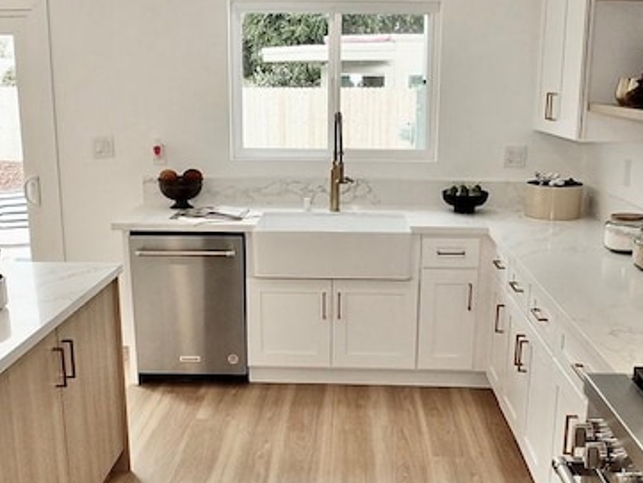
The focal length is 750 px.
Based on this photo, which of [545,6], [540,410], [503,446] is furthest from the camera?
[545,6]

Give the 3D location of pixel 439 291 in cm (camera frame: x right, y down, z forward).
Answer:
(59, 25, 376)

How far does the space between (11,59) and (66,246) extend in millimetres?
1093

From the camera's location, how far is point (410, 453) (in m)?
3.21

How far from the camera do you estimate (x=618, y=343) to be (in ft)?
6.80

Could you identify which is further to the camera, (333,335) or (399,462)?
(333,335)

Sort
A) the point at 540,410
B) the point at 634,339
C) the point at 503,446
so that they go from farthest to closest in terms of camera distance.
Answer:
the point at 503,446 > the point at 540,410 > the point at 634,339

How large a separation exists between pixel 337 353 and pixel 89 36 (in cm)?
221

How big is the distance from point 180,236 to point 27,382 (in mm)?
1732

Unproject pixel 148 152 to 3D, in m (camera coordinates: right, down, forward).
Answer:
(-0.98, -0.50, 4.29)

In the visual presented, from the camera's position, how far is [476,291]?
3.75m

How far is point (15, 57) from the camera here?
424 centimetres

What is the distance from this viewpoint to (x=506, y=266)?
133 inches

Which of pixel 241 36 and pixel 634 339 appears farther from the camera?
pixel 241 36

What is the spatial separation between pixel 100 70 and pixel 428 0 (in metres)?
1.84

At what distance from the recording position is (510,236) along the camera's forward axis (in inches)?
138

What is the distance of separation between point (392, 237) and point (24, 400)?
2.04m

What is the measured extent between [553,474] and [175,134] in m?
2.75

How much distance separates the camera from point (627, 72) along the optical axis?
3291mm

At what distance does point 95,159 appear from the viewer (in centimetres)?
430

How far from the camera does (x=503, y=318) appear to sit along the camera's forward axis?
3.47 meters

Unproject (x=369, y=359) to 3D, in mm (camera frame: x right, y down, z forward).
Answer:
(249, 611, 3866)
